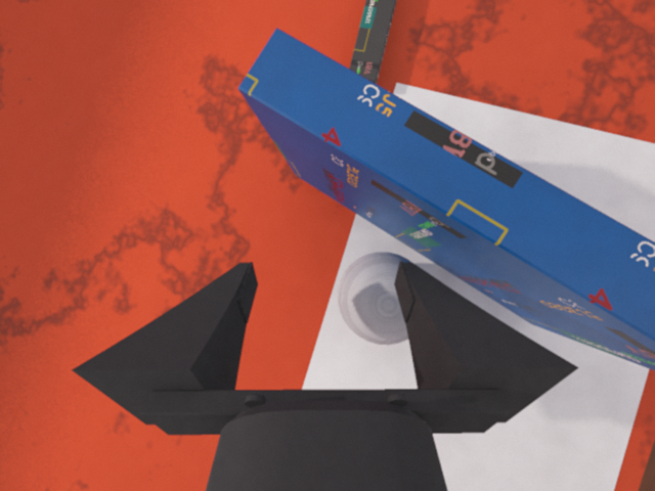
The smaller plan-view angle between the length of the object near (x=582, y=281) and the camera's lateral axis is 33 deg.
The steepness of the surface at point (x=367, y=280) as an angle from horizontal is 35 deg.
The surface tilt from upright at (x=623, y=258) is 90 deg.
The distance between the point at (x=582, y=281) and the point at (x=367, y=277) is 8 centimeters.
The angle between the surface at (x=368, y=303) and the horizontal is 22 deg.
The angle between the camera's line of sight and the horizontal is 84 deg.
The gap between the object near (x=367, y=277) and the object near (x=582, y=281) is 1 centimeter.
